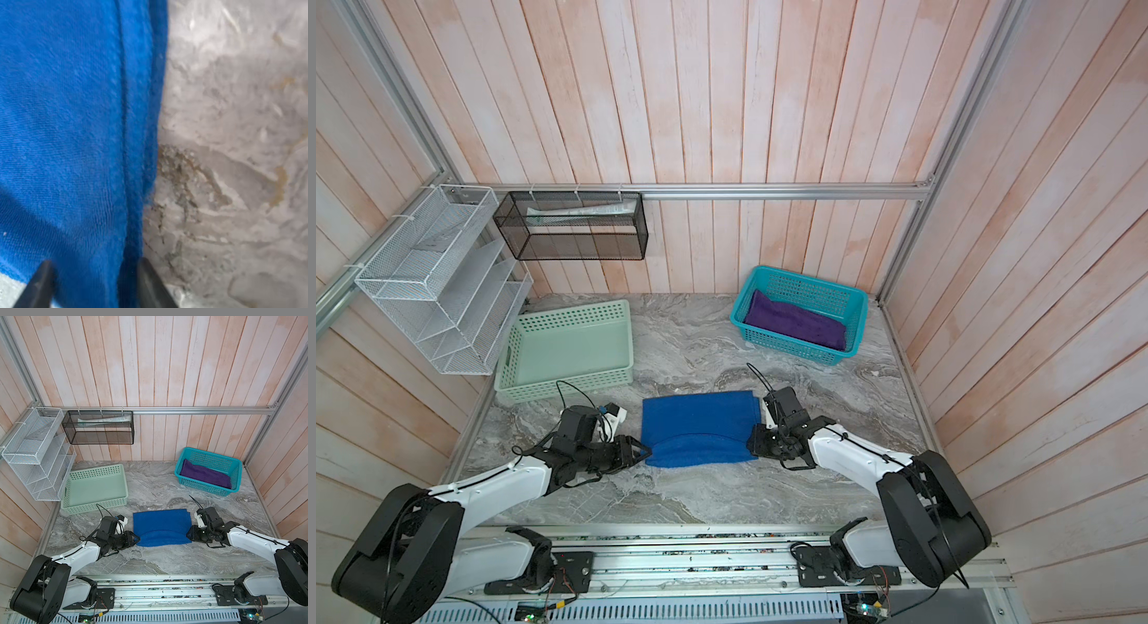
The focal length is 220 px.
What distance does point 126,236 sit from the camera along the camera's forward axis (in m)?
0.095

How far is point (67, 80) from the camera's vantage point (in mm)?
88

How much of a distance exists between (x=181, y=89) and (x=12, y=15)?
0.082m

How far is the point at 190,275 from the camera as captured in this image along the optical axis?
0.345ft

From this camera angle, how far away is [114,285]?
94 mm

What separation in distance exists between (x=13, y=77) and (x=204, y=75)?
84 millimetres

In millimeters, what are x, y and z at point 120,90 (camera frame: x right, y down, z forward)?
(-14, -24, 87)

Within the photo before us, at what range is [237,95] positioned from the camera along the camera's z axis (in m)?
0.091

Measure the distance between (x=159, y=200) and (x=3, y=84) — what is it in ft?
0.297

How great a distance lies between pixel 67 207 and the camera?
9.7 cm

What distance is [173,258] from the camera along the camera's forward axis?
105 millimetres

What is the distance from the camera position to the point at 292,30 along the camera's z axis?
8.6 cm

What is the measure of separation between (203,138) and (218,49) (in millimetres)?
32

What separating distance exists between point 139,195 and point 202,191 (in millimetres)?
26

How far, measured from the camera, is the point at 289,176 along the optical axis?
0.306 feet

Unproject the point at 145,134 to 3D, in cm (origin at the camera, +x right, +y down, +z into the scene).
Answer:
(-0.4, -0.8, 9.1)

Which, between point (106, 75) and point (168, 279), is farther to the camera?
point (168, 279)

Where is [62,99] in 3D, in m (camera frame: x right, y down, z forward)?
(-0.040, -0.023, 0.090)

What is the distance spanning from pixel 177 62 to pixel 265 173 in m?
0.051
